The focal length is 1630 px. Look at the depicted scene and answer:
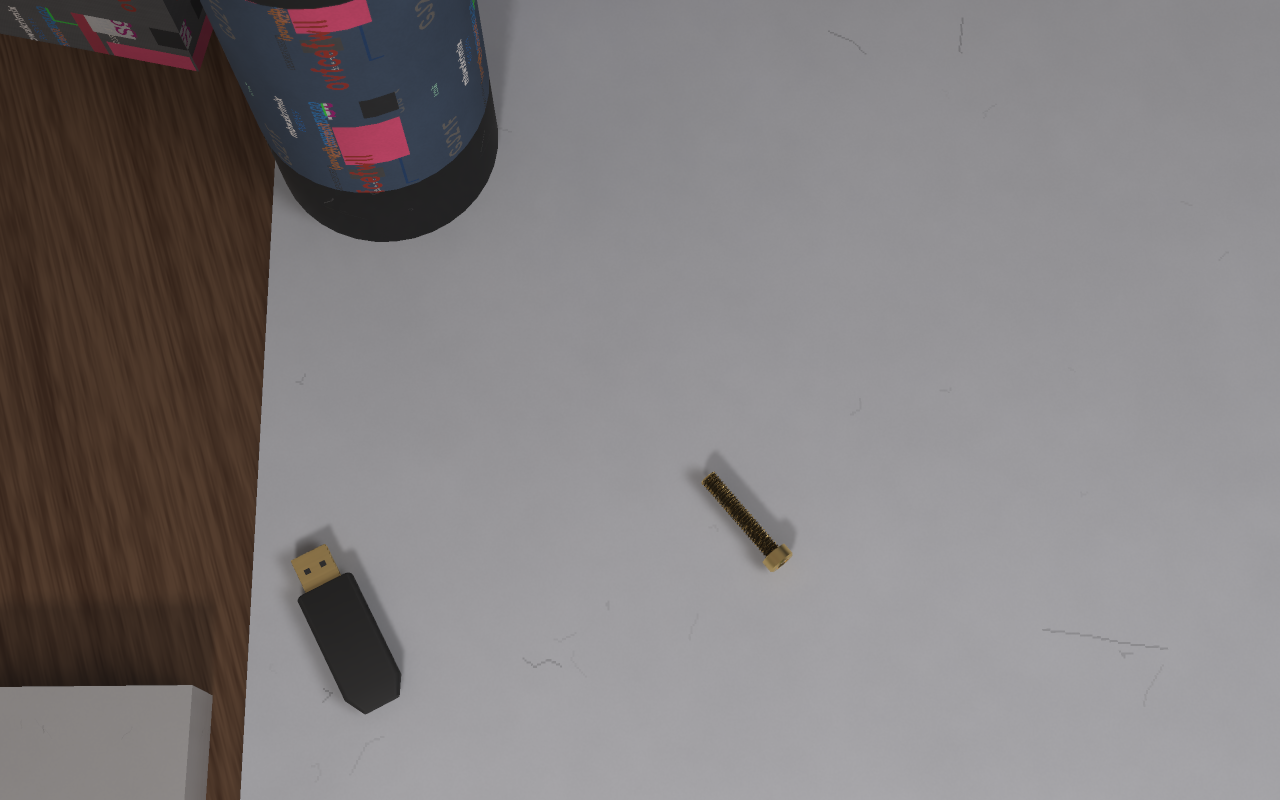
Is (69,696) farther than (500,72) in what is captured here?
No

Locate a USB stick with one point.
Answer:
(346, 632)

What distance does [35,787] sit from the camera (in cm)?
47.5

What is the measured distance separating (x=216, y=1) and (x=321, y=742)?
224mm

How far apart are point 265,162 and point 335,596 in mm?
157

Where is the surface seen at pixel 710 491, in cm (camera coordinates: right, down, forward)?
(2.3, 2.9, 52.4)

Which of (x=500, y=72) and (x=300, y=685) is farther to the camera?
(x=500, y=72)

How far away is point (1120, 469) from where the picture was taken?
1.744 feet

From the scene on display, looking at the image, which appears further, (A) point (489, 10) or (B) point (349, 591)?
(A) point (489, 10)

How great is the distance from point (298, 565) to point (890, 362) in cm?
20.3

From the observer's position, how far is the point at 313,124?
472 millimetres

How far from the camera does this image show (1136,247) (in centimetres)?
55.5

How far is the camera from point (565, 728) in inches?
19.90

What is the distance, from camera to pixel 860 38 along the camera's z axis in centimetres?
57.8

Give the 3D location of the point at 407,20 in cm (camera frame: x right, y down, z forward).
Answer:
(-6.2, -10.0, 43.2)

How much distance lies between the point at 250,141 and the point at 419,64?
0.433ft

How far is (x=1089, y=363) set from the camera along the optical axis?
542 mm

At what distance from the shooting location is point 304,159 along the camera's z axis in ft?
1.642
